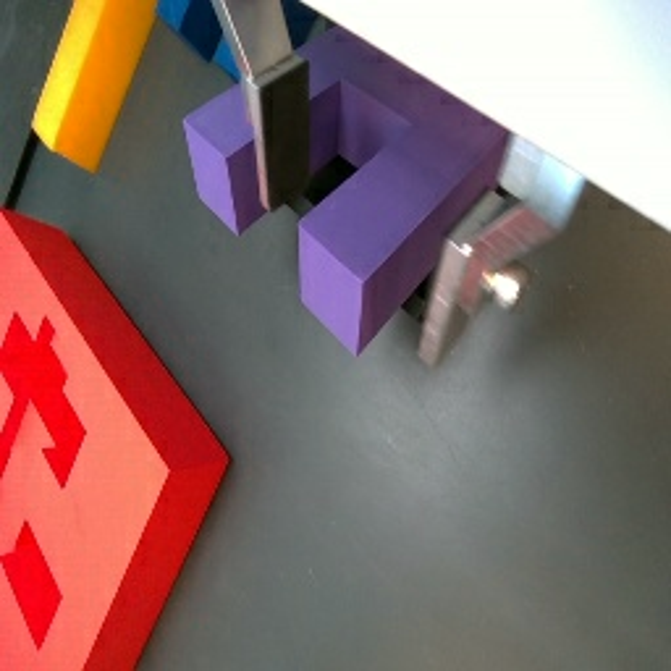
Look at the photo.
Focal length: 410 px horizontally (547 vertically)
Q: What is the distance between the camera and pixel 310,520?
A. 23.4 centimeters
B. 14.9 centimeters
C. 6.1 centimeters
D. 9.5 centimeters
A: A.
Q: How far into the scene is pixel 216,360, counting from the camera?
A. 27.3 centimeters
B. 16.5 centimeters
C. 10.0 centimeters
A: A.
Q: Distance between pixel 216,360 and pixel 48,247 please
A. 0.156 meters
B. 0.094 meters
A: A.
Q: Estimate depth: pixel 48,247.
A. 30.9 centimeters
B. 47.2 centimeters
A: A.
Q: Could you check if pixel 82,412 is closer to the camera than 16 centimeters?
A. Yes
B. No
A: B.
